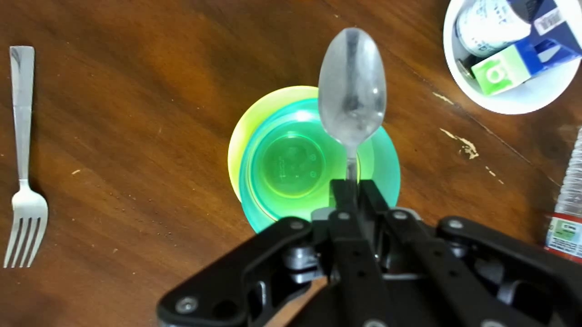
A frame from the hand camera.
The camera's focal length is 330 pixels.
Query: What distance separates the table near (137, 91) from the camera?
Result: 29.6 cm
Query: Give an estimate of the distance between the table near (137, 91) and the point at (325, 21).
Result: 18.3 cm
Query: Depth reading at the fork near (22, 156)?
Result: 28.6 cm
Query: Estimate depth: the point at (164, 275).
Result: 30.9 cm
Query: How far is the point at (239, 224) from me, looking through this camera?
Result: 31.4 cm
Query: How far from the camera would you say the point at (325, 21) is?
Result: 31.1 cm
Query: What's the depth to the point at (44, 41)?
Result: 28.5 cm
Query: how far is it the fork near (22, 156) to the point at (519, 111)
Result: 43.9 cm
